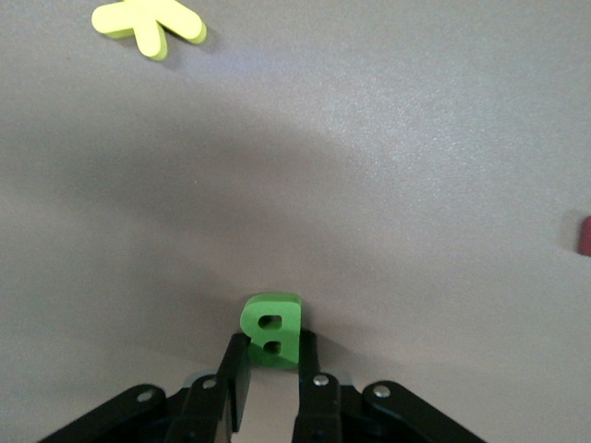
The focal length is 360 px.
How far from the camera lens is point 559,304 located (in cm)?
15.1

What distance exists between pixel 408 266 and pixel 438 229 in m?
0.019

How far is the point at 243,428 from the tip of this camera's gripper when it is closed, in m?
0.038

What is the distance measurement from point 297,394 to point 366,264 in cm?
6.8

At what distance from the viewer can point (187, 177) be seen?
0.139m

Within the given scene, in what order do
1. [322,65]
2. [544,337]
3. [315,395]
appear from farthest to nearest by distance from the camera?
[544,337] → [322,65] → [315,395]

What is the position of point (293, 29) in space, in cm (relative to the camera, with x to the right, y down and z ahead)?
(-0.2, -6.9, 12.7)

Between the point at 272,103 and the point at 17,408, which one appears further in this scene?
the point at 17,408

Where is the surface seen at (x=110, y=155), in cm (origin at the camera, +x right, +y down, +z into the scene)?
(-7.2, -2.6, 13.7)

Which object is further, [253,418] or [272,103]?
[253,418]

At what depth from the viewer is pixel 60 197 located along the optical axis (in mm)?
140

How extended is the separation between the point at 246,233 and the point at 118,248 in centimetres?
5.3

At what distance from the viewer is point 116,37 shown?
12.6 cm

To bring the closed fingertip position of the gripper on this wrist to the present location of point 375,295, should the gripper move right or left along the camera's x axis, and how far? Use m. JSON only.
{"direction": "right", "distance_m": 0.043}

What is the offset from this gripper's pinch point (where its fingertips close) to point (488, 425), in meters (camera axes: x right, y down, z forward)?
(0.099, 0.035, 0.001)

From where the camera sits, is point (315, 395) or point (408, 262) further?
point (408, 262)

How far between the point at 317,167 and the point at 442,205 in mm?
52

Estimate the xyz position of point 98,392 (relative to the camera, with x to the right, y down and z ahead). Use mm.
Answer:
(-90, 77, 160)

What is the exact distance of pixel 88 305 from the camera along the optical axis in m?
0.151

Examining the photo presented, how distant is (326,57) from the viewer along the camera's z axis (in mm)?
130

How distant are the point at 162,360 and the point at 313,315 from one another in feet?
0.229

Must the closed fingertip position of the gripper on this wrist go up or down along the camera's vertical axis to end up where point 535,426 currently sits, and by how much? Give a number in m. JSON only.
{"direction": "down", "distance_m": 0.035}

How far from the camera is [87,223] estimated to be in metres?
0.143

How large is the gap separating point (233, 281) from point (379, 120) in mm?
87

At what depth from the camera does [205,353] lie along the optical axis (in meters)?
0.156

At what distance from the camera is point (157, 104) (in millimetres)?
133

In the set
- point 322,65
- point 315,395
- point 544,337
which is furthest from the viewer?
point 544,337
